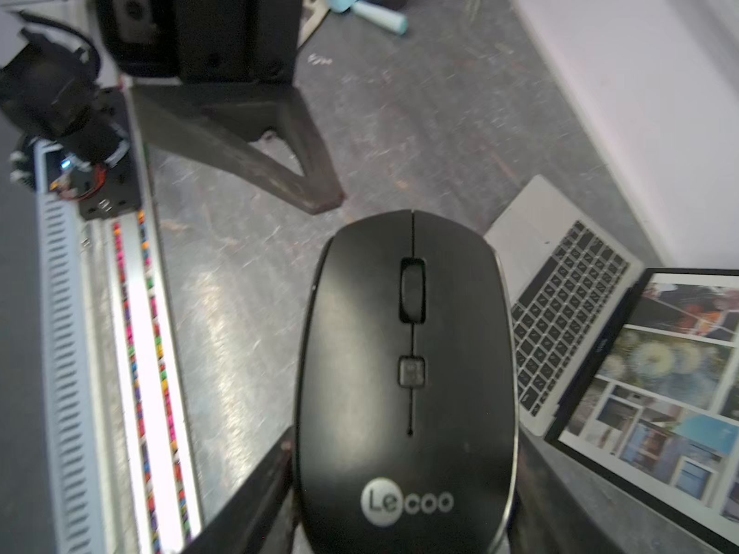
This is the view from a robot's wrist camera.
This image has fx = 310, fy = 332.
Q1. What's the distance to the black mouse at (407,375) from the camera position? Roughly is fine.
A1. approximately 0.08 metres

Q2. In three-dimensional space, how far apart are the spot at pixel (495,451) and the black mouse at (407,375)? Roughly is fine.
A2. approximately 0.03 metres

Q3. Looking at this photo, what's the depth of the spot at pixel (495,451)? Roughly is fine.
A3. approximately 0.07 metres

Q4. Measure the spot at pixel (425,36) to the spot at pixel (735,306), straight line. Roughly is fine.
A4. approximately 0.60 metres

Q5. Find the distance between the spot at pixel (311,331) and the camera. Roughly is fine.
A5. approximately 0.08 metres

Q6. Camera distance of the spot at pixel (735,306)? Roughly is fine.
A6. approximately 0.33 metres

